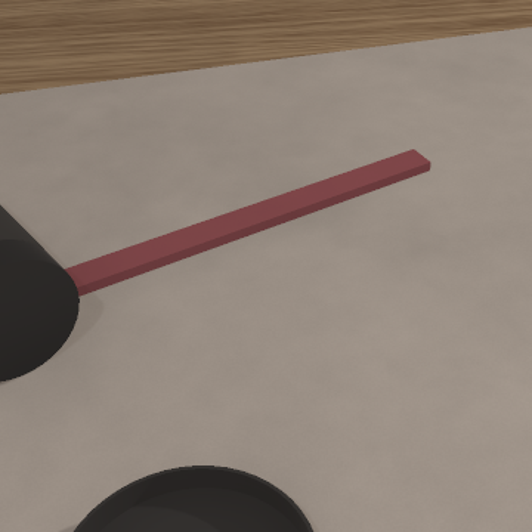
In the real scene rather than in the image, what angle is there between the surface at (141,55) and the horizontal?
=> 0 deg
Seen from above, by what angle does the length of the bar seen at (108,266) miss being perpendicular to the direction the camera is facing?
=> 28 deg
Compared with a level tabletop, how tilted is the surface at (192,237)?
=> 1 deg
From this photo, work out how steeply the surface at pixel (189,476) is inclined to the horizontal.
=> 88 deg
